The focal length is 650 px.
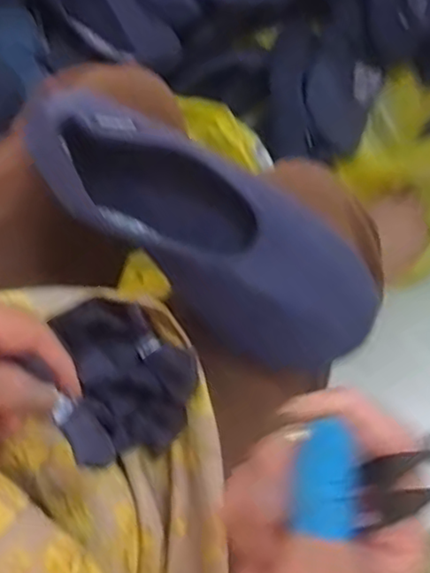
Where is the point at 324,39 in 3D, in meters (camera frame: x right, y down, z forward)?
(0.158, -0.360, 0.942)

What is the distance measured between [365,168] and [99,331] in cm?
60.6

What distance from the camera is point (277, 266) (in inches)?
16.03

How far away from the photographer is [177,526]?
37.8 cm

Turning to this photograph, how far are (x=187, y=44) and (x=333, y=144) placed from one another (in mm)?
247

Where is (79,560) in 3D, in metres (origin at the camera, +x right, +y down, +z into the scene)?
(-0.062, 0.124, 0.302)

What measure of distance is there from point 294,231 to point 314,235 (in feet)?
0.042

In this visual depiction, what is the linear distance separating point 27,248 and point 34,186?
0.043 m

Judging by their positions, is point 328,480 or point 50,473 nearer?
point 328,480

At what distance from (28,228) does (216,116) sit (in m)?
0.440

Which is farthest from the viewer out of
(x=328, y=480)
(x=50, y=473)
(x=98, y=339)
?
(x=98, y=339)

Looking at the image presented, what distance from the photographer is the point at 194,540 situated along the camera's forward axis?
14.70 inches

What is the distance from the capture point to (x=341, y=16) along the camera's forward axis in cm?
94.8

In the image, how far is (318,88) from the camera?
36.65 inches

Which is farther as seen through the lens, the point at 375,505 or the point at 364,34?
the point at 364,34

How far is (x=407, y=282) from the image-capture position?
2.972 feet

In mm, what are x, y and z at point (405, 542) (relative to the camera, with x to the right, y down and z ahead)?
(67, 91, 248)

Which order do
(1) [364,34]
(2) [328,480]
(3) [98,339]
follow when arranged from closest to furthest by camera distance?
1. (2) [328,480]
2. (3) [98,339]
3. (1) [364,34]

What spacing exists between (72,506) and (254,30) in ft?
2.603

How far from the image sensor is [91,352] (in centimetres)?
40.2

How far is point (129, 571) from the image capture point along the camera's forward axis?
13.94 inches

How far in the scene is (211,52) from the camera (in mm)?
877

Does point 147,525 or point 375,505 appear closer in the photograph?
point 375,505
